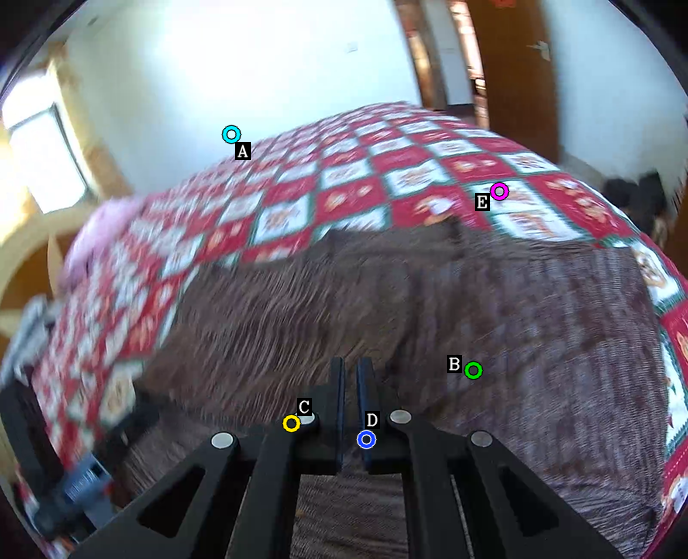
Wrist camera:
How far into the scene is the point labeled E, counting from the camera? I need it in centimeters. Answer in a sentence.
The camera is 25.5 centimetres from the point labeled E.
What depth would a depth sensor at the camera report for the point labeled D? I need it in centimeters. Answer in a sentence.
It's 7.0 centimetres away.
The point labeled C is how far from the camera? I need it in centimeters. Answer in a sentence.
It's roughly 7.2 centimetres from the lens.
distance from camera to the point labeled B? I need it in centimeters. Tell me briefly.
Somewhere near 13.0 centimetres.
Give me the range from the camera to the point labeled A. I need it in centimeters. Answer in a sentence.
That's 159.5 centimetres.
